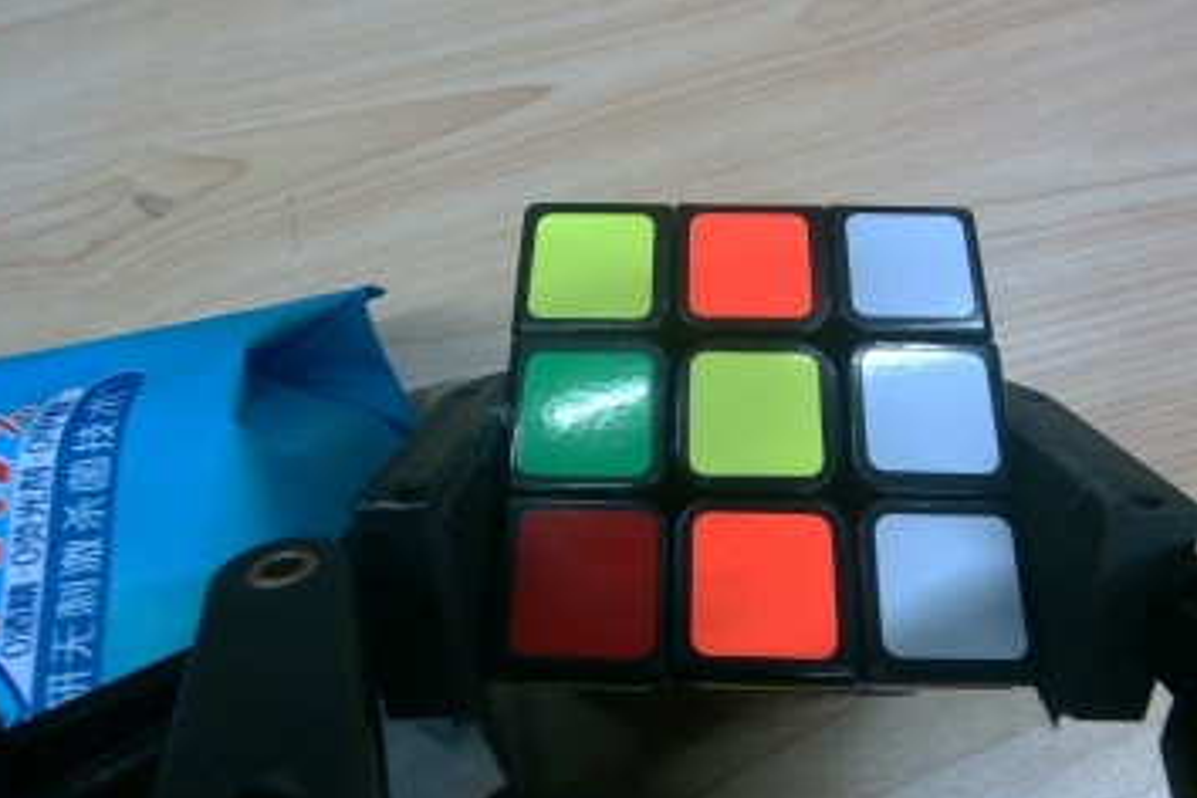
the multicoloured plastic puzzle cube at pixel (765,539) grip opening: 59 mm
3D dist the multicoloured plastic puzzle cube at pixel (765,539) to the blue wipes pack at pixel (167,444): 63 mm
